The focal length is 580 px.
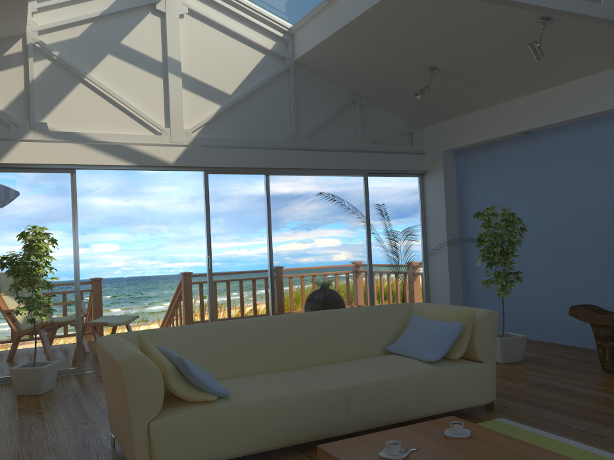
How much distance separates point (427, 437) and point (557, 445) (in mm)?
861

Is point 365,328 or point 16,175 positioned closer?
point 365,328

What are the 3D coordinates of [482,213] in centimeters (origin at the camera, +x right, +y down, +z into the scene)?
(154, -14, 517)

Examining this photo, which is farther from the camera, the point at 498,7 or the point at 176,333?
the point at 498,7

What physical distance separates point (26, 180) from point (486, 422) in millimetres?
4482

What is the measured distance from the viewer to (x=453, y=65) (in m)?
5.85

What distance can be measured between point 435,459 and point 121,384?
58.2 inches

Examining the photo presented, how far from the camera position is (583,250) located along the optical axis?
572 centimetres

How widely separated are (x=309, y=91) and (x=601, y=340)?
4014 millimetres

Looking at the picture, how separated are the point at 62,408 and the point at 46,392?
63 centimetres

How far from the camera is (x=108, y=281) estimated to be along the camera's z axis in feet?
39.3

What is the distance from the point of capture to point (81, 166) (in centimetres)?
559

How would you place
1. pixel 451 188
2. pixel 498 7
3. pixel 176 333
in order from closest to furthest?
pixel 176 333 < pixel 498 7 < pixel 451 188

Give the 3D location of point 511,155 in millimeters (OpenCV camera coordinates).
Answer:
(2256, -823, 6475)

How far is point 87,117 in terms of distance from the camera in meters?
5.69

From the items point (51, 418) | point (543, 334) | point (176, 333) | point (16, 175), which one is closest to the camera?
point (176, 333)

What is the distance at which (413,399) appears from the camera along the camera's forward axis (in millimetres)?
3429

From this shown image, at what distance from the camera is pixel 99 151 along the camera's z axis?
18.5 ft

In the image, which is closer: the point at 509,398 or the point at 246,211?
the point at 509,398

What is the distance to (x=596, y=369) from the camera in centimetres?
481

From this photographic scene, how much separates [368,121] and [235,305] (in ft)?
9.18

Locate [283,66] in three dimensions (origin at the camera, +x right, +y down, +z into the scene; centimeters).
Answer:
(-27, -189, 670)

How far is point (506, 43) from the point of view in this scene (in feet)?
17.2
